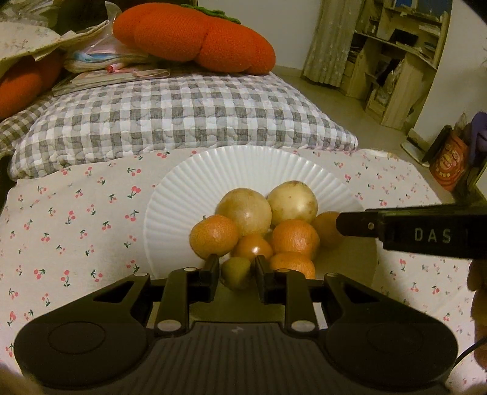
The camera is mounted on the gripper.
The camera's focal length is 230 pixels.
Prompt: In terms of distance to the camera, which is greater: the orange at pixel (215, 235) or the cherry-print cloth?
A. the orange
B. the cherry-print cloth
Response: B

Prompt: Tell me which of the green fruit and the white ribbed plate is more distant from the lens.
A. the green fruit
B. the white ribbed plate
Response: B

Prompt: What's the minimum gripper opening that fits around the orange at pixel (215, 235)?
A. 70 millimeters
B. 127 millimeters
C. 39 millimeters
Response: C

